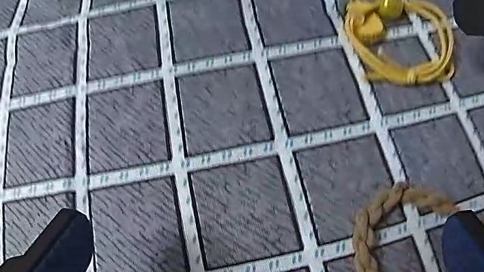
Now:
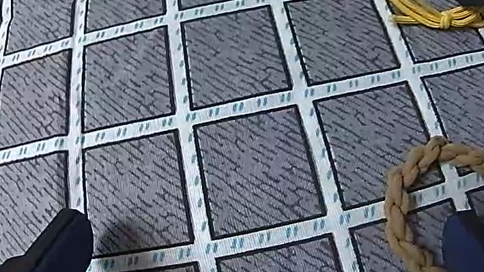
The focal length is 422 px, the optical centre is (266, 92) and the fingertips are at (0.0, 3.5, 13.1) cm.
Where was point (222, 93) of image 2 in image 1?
[213, 142]
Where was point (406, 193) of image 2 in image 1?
[372, 231]
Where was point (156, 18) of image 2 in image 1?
[152, 71]
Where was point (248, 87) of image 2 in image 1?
[235, 138]
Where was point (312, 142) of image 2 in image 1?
[291, 187]
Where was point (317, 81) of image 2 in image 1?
[296, 133]
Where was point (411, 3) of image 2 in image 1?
[381, 61]
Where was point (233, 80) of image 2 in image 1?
[222, 131]
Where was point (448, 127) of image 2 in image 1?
[411, 173]
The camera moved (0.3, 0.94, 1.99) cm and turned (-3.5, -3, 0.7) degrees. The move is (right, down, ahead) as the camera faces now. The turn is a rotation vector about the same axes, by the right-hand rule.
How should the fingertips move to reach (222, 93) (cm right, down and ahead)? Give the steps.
In image 1: (213, 142)
Lens distortion: too large to triangulate
Estimated depth: about 14.0 cm
Right of the camera = (x - centre x) * depth / focal length = (222 - 266) * 14.0 / 422 = -1.5 cm
Down from the camera = (y - centre y) * depth / focal length = (93 - 92) * 14.0 / 422 = 0.0 cm
From the fingertips = (right, down, depth) - fingertips = (-1.5, 0.0, 14.0) - (0.0, 3.5, 13.1) = (-1.5, -3.5, 0.9) cm
If I closed now, would that point be between the fingertips? no
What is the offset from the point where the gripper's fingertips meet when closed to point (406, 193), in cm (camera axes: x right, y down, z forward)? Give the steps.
In image 1: (372, 231)
Lens distortion: large, but it has little effect on this depth
With the camera's turn undone = (372, 231) rotated by (3.5, 3, -0.7) degrees = (395, 203)
Parallax in x = 395 - 406 = -11 px
Pixels from centre = 395 - 266 = 129 px
Depth = (focal length * move right - pixels from centre * move ahead) / parallax = (422 * 0.3 - 129 * 1.99) / (-11) = (126.6 - 256.71) / (-11) = -130.11 / (-11) = 11.8 cm
Right of the camera: about 4.2 cm
Down from the camera: about 3.0 cm
From the fingertips = (right, down, depth) - fingertips = (4.2, 3.0, 11.8) - (0.0, 3.5, 13.1) = (4.2, -0.5, -1.3) cm
If I closed now, would that point be between the fingertips? maybe
